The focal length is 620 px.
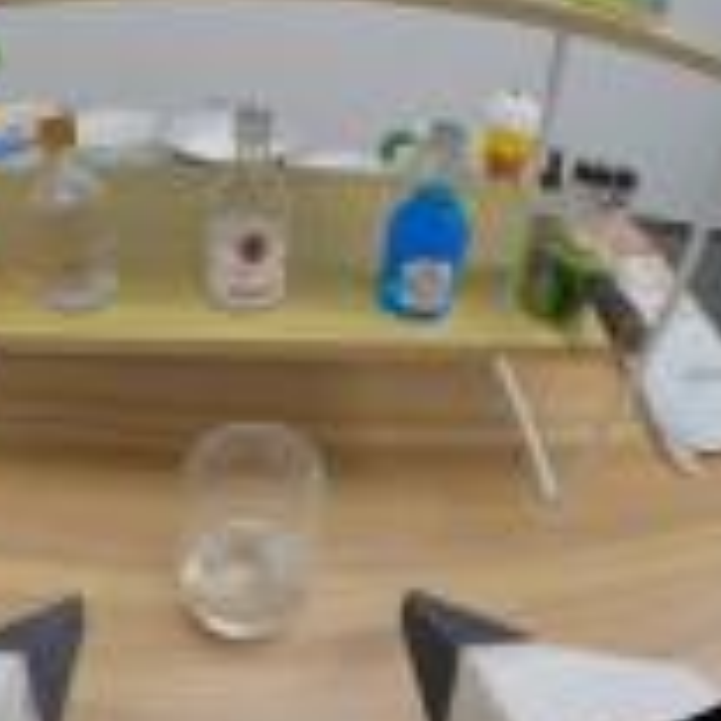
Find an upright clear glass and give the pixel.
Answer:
(253,530)

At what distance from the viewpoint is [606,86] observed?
6.797ft

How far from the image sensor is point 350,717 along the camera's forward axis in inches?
11.88

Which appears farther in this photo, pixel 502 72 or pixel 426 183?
pixel 502 72

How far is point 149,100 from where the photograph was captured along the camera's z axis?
185.8cm

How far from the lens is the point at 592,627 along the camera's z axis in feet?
1.192

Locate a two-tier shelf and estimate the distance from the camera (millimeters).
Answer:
(197,308), 297 millimeters

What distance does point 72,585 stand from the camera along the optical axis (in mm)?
327

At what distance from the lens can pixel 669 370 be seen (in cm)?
54.9

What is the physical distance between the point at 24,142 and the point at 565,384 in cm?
60.6

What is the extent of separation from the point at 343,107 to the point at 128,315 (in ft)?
6.310

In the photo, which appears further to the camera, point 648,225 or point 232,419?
point 648,225

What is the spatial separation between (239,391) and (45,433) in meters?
0.156

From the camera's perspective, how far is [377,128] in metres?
2.073

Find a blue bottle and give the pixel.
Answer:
[426,246]

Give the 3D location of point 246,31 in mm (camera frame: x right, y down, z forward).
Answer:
(-335, -1084, 1762)

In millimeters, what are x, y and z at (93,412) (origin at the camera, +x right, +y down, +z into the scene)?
(-202, 43, 432)

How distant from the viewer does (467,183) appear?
0.456 m

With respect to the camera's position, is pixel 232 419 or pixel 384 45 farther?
pixel 384 45

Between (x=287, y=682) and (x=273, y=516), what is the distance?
0.103m
